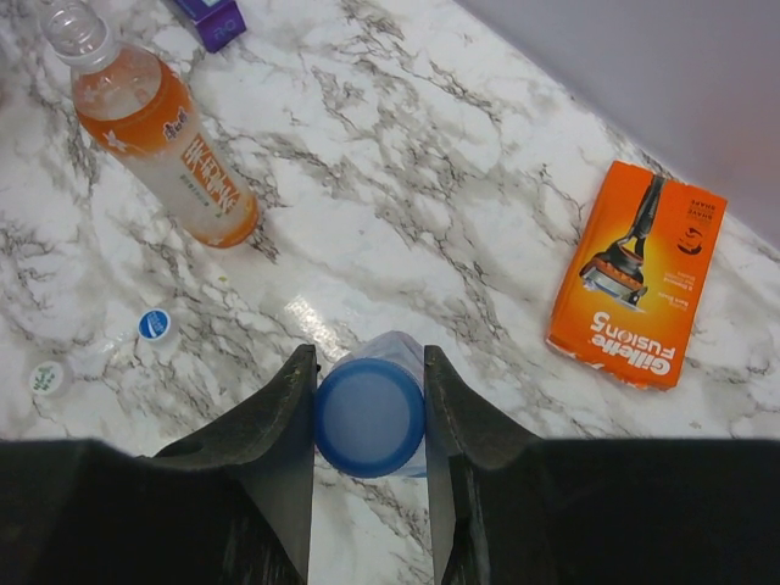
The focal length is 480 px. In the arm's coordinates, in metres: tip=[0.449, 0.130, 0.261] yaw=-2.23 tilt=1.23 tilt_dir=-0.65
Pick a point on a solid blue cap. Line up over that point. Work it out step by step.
Solid blue cap: pixel (368, 421)
Going straight down, the gripper lands at: (373, 358)
Error right in the picture ≈ 0.000 m
Error up in the picture ≈ -0.021 m
Picture right, in the arm's axes = (cos(yaw), sin(yaw)) = (cos(-2.23), sin(-2.23)) = (-0.612, -0.790)
Picture up, in the arm's axes = (-sin(yaw), cos(yaw)) = (0.790, -0.612)
Move = error right × picture right + error up × picture up = 0.000 × (-0.612, -0.790) + (-0.021) × (0.790, -0.612) = (-0.017, 0.013) m
New position = tip + move = (0.449, 0.130) + (-0.017, 0.013) = (0.432, 0.143) m
Length of the move = √((-0.017)² + 0.013²) = 0.021 m
Lined up already (within 0.02 m)? 0.021 ≥ 0.02, so no
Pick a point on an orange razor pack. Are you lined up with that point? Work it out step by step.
Orange razor pack: pixel (636, 274)
Going straight down, the gripper lands at: (373, 358)
Error right in the picture ≈ 0.198 m
Error up in the picture ≈ 0.115 m
Picture right, in the arm's axes = (cos(yaw), sin(yaw)) = (cos(-2.23), sin(-2.23)) = (-0.612, -0.790)
Picture up, in the arm's axes = (-sin(yaw), cos(yaw)) = (0.790, -0.612)
Move = error right × picture right + error up × picture up = 0.198 × (-0.612, -0.790) + 0.115 × (0.790, -0.612) = (-0.030, -0.227) m
New position = tip + move = (0.449, 0.130) + (-0.030, -0.227) = (0.419, -0.097) m
Length of the move = √((-0.030)² + (-0.227)²) = 0.229 m
Lined up (within 0.02 m)? 0.229 ≥ 0.02, so no
